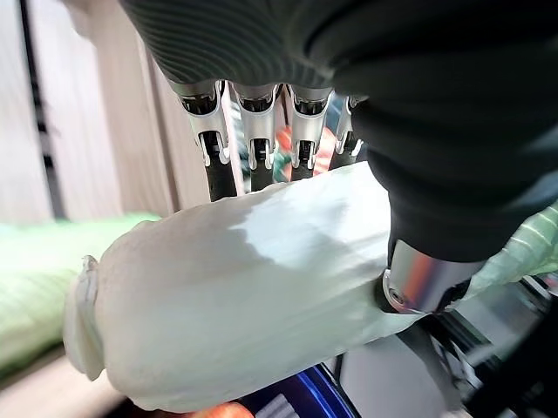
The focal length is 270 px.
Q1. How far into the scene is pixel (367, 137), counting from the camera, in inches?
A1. 2.5 in

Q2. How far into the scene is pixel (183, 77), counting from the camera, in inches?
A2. 3.2 in

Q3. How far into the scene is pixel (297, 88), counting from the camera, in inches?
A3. 4.5 in

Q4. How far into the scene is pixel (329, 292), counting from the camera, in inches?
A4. 3.9 in

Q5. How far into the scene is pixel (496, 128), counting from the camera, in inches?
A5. 1.6 in

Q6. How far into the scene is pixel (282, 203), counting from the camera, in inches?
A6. 4.6 in

